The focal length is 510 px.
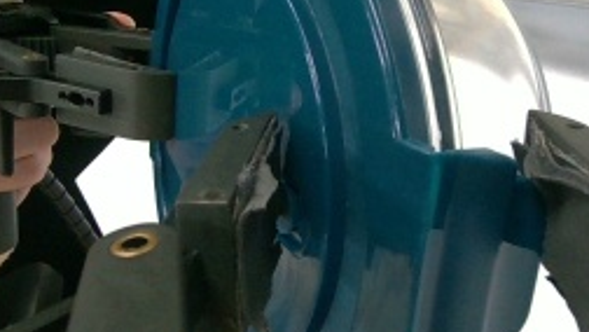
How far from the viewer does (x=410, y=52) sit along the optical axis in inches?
3.02

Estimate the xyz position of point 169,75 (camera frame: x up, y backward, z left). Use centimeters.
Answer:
(3.0, -17.5, 4.1)

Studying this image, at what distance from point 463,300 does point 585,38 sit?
229 mm

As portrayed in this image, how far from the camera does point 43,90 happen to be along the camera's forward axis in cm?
16.8

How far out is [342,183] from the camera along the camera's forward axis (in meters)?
0.089

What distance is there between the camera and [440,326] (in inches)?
3.05

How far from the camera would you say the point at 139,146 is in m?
0.481

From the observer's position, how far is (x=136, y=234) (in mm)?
69

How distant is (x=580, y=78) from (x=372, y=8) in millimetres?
206

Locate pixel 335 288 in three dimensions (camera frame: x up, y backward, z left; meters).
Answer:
(-0.022, -0.095, -0.008)

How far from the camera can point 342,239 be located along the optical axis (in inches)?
3.57

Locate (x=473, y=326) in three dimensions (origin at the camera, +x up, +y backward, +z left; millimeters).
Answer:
(-25, -79, -28)

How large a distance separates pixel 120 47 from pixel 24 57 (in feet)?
0.192

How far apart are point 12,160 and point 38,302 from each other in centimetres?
21.4

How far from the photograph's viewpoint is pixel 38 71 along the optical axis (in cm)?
16.9

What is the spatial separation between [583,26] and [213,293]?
0.858 feet

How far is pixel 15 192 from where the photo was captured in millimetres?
255
